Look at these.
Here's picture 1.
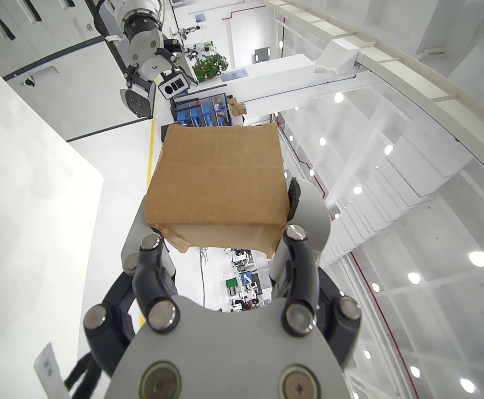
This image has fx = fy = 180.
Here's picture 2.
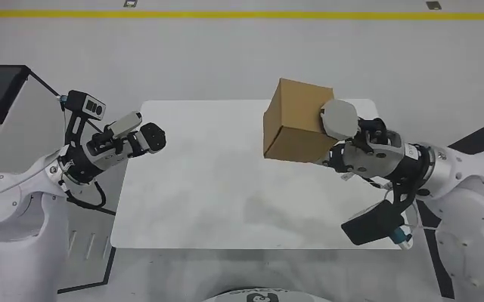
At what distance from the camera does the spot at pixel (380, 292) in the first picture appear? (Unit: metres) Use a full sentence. The spot at pixel (380, 292) in the first picture appears at a camera distance of 4.28 meters.
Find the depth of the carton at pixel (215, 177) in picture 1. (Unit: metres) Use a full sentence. The carton at pixel (215, 177) in picture 1 is at a depth of 0.11 meters.
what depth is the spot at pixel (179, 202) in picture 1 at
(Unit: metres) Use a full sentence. Looking through the camera, the spot at pixel (179, 202) in picture 1 is about 0.10 meters away.
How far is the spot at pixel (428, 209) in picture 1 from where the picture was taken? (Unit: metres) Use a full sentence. The photo places the spot at pixel (428, 209) in picture 1 at a depth of 3.01 meters.
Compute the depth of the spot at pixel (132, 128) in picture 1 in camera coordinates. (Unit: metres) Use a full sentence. The photo places the spot at pixel (132, 128) in picture 1 at a depth of 2.72 meters.
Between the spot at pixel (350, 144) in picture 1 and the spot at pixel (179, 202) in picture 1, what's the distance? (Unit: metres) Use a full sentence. The vector from the spot at pixel (350, 144) in picture 1 to the spot at pixel (179, 202) in picture 1 has a length of 5.92 meters.
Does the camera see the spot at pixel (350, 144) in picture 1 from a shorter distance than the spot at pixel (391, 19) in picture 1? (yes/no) No.
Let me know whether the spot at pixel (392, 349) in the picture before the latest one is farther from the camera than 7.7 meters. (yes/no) No.
